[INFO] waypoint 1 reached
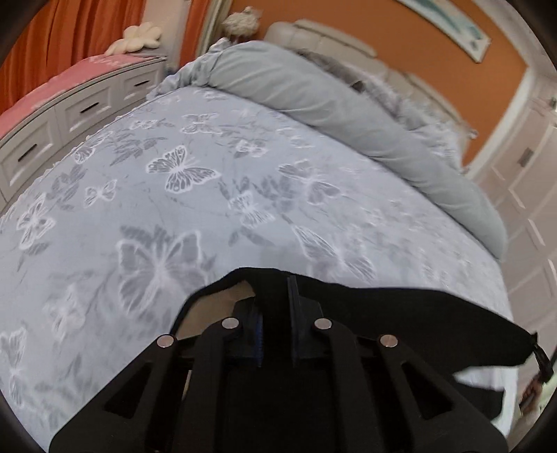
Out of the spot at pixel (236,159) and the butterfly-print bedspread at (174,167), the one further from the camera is the spot at pixel (236,159).
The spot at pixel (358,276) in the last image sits 332 mm from the camera.
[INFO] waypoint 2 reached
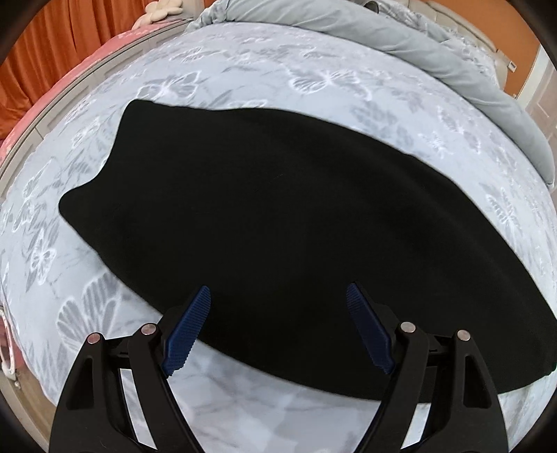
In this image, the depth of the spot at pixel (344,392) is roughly 111 mm.
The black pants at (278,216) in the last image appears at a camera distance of 155 mm.
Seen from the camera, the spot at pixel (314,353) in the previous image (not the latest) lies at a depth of 65 mm.
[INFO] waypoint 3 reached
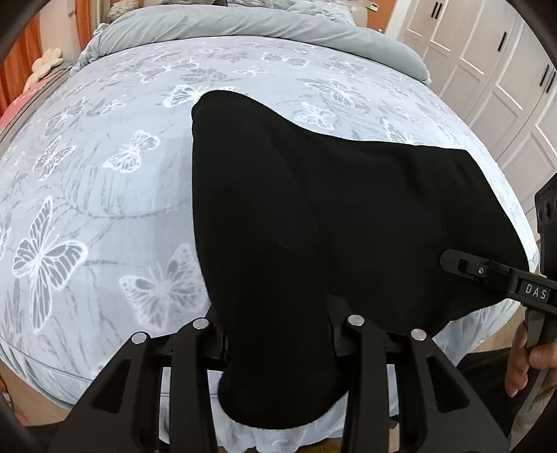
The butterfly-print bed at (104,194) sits 170 mm from the camera.
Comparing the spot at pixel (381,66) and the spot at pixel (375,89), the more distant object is the spot at pixel (381,66).
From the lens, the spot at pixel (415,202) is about 165 mm away.
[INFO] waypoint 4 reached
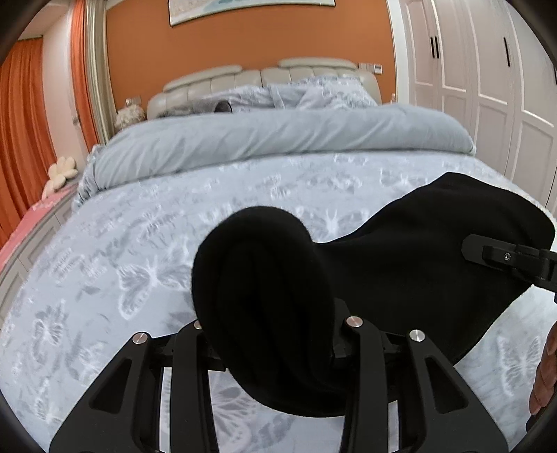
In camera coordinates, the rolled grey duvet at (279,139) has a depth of 650 mm.
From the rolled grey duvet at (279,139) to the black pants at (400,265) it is 598 mm.
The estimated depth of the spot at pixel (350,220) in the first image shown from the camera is 419 mm.
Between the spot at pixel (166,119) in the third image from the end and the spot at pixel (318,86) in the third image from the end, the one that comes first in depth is the spot at pixel (166,119) in the third image from the end.
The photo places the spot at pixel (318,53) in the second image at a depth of 376 mm.
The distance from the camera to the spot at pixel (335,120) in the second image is 238 mm.
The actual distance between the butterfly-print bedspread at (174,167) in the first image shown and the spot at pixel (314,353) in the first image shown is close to 378 mm.
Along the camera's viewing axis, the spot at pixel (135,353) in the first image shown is 164 mm out.
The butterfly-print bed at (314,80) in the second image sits 291 mm from the camera.
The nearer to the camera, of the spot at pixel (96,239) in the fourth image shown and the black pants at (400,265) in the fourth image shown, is the black pants at (400,265) in the fourth image shown.
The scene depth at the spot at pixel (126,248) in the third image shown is 149 mm.
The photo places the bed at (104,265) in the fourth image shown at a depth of 311 mm.
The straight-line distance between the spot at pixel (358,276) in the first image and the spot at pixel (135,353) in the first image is 337 mm.
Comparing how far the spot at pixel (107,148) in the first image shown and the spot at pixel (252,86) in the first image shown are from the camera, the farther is the spot at pixel (252,86) in the first image shown.
